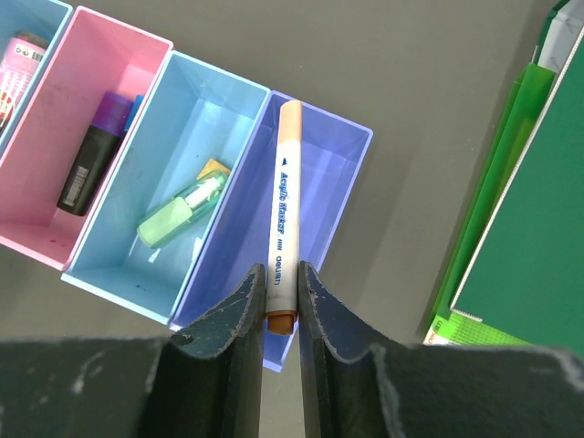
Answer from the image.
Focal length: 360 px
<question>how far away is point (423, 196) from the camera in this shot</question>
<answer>30.6 cm</answer>
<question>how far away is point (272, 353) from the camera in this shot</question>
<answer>23.1 cm</answer>
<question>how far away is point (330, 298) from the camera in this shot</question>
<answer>10.3 cm</answer>
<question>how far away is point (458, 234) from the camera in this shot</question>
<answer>30.3 cm</answer>
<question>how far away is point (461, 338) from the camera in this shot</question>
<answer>27.9 cm</answer>
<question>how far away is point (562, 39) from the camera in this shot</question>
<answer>31.1 cm</answer>
